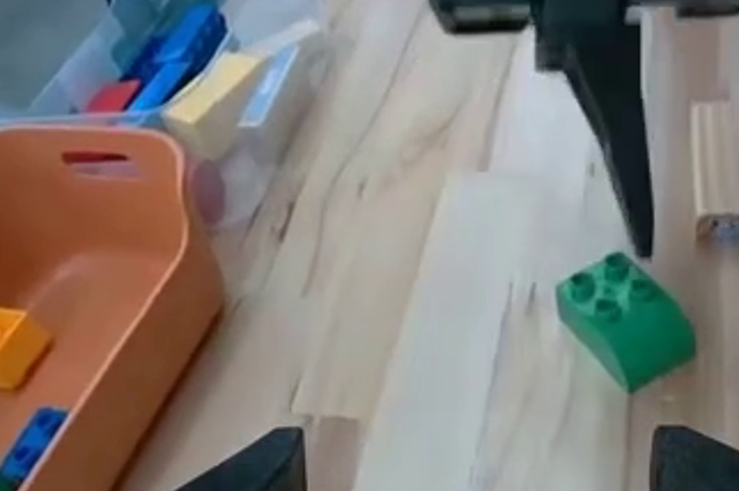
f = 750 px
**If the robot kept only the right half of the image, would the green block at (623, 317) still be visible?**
yes

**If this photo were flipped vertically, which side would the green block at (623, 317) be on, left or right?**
right

